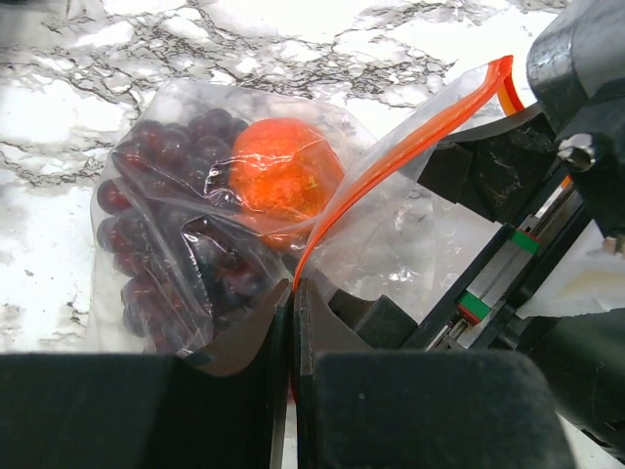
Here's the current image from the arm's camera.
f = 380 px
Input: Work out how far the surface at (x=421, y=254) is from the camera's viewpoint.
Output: around 269 mm
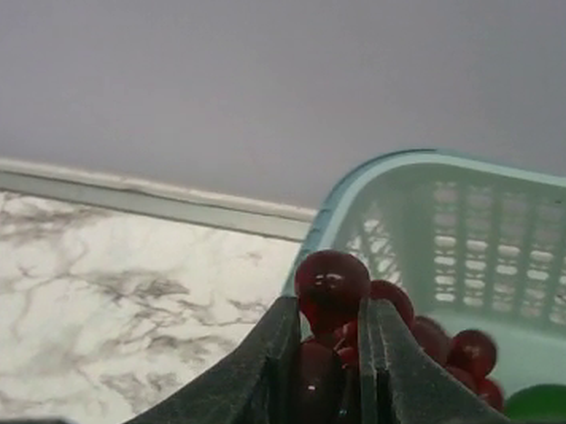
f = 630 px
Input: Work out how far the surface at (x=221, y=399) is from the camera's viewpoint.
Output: around 87 mm
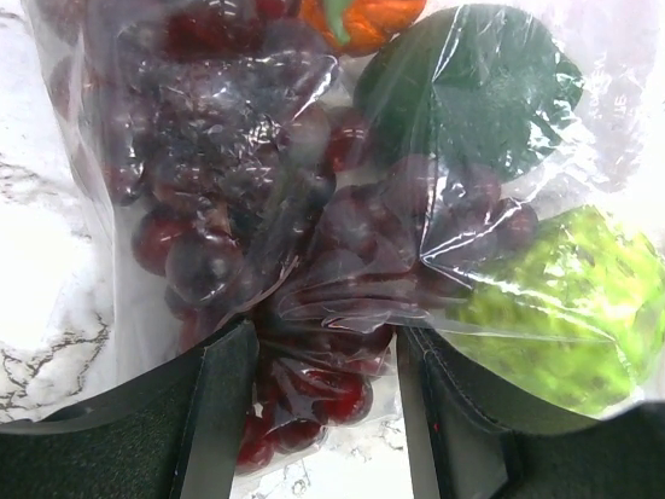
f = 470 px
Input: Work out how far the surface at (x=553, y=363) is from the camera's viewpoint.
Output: around 143 mm
